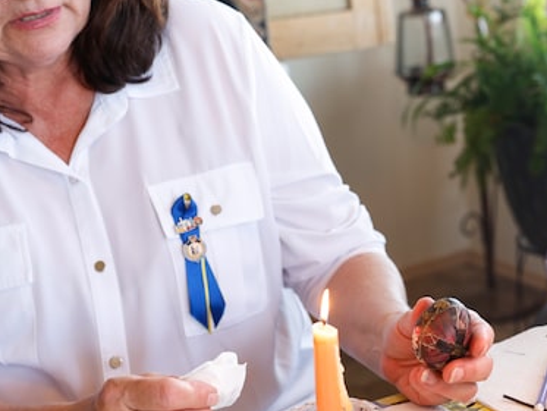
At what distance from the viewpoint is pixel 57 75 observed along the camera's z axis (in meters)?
1.57

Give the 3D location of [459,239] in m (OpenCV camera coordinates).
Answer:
(0.69, 0.13, 3.93)

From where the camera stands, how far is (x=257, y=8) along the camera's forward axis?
2.54 metres

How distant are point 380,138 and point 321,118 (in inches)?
10.0

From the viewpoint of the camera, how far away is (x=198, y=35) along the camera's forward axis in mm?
1604

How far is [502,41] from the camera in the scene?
2842 mm

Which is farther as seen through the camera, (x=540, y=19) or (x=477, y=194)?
(x=477, y=194)

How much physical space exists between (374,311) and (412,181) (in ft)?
7.90

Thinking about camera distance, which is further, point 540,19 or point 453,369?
point 540,19

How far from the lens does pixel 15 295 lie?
148 cm

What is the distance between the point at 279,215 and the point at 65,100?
13.6 inches

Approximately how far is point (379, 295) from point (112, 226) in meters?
0.38

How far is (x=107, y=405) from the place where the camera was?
3.72ft

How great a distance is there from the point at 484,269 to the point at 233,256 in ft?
8.05

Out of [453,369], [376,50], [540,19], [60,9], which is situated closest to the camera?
[453,369]

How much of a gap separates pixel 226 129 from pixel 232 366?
510 mm

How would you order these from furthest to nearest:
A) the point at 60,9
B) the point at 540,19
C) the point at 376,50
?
the point at 376,50, the point at 540,19, the point at 60,9

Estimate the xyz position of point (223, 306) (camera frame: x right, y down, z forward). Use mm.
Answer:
(-69, 142, 1538)

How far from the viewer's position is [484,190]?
3229 millimetres

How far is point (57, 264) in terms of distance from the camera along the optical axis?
1483 millimetres

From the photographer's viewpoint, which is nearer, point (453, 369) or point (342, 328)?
point (453, 369)

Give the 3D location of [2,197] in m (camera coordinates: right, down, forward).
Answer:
(-0.36, -0.01, 1.49)

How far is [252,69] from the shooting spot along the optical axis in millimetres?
1588
